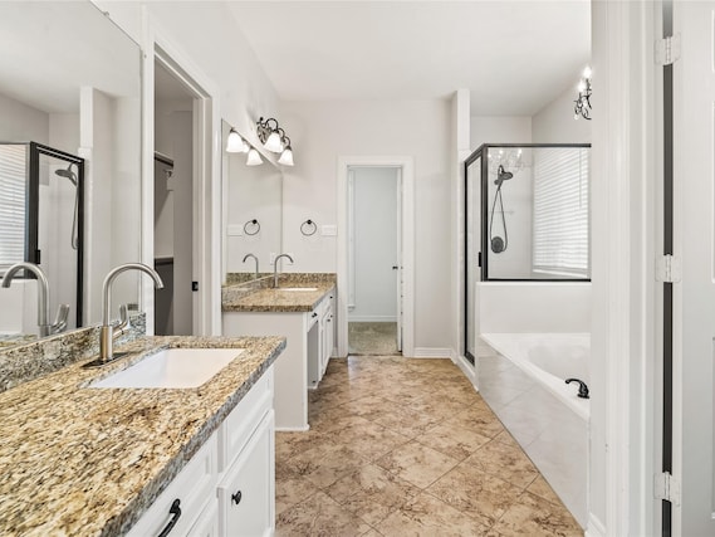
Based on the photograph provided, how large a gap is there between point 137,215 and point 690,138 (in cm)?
200

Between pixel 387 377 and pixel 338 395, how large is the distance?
58 cm

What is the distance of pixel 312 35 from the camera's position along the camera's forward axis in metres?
2.82

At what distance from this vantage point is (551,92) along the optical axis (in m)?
3.65

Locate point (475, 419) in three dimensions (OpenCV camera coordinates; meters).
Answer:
(0.81, 1.03, 2.52)

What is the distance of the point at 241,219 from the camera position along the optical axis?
281 centimetres

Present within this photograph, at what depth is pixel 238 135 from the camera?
263 centimetres

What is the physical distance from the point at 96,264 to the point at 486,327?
2.64 metres

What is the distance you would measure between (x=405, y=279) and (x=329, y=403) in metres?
1.61

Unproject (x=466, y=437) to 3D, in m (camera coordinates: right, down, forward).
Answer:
(0.67, 1.03, 2.27)

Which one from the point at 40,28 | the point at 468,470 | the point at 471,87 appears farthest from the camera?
the point at 471,87

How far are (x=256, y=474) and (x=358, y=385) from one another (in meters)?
2.09

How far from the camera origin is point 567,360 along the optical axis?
8.91 feet

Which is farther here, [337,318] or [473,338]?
[337,318]

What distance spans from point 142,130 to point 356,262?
4832mm

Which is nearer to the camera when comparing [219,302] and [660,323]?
[660,323]

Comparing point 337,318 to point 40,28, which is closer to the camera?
point 40,28

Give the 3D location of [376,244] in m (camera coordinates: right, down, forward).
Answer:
(0.32, -0.40, 6.23)

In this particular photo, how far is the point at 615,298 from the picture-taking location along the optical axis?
1301 millimetres

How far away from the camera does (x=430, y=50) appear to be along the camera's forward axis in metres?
3.00

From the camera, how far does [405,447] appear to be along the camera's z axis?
7.11 ft

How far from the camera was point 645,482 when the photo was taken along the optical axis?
126 cm

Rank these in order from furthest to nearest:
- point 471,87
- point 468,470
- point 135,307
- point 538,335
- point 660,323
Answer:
point 471,87 > point 538,335 > point 468,470 > point 135,307 > point 660,323
